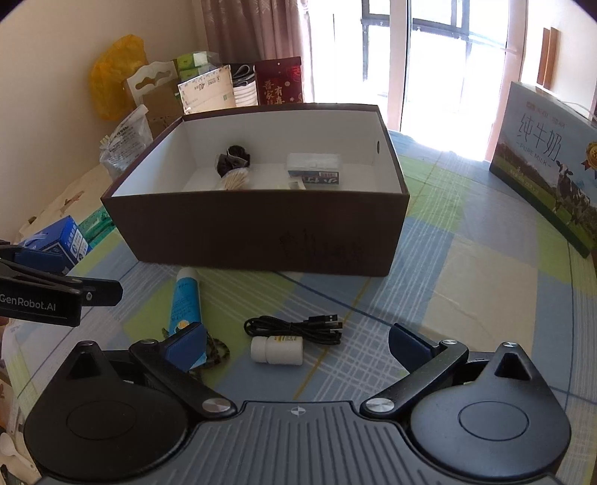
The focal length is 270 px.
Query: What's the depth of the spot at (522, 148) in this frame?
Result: 35.5 centimetres, roughly.
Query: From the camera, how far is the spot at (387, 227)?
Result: Depth: 25.5 centimetres.
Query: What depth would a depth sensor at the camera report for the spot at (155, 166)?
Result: It's about 37.7 centimetres away.
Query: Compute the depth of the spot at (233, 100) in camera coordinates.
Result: That's 124.8 centimetres.
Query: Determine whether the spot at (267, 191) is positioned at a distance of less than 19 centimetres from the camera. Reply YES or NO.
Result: NO
